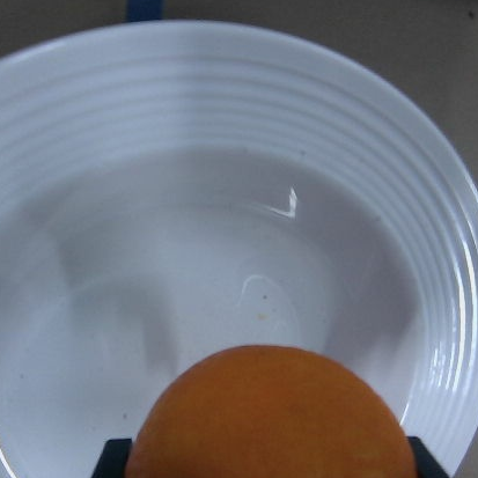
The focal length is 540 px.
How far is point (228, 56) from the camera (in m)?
0.129
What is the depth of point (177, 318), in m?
0.180
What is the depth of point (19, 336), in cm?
15.8
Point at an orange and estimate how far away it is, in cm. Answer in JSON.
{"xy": [269, 447], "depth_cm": 12.0}
